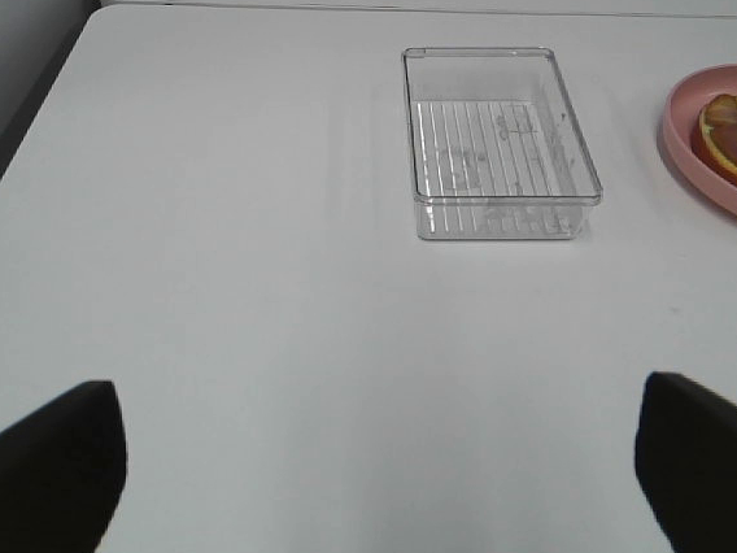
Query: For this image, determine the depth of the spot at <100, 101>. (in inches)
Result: Around 22.9 in.
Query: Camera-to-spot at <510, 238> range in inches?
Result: Around 18.9 in.
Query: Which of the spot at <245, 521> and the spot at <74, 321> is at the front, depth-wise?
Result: The spot at <245, 521>.
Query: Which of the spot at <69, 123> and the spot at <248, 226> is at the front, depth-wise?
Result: The spot at <248, 226>.
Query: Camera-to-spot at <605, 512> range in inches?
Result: Around 13.9 in.
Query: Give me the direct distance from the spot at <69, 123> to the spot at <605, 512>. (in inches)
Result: Around 20.1 in.
